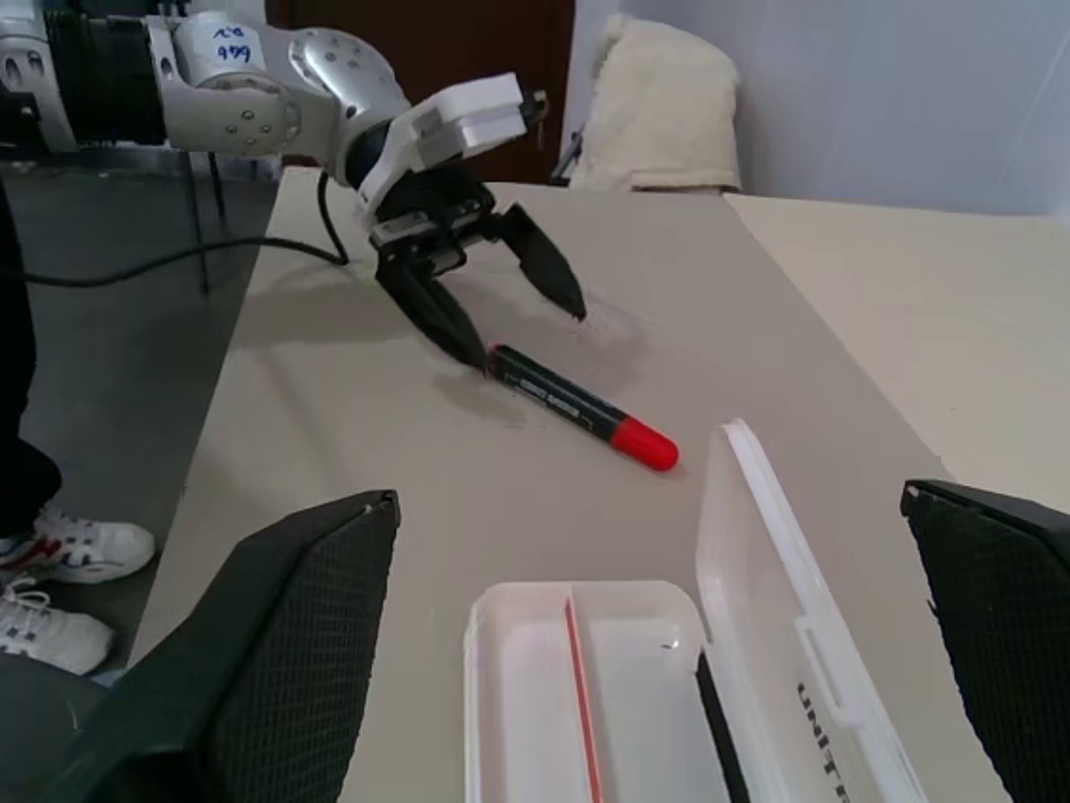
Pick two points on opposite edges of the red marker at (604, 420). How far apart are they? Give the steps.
Physical size ≈ 11.5 cm
Edge pixels: (490, 355), (676, 462)
Apparent size = √((676 - 490)² + (462 - 355)²) = 215 px
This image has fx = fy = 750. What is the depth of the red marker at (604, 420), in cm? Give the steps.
Depth = focal length × physical size / apparent size = 750 × 11.5 / 215 = 40.1 cm
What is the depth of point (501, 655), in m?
0.274
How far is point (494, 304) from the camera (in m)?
0.477
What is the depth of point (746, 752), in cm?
23.9
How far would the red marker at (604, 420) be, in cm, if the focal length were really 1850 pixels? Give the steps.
Depth = focal length × physical size / apparent size = 1850 × 11.5 / 215 = 99.0 cm
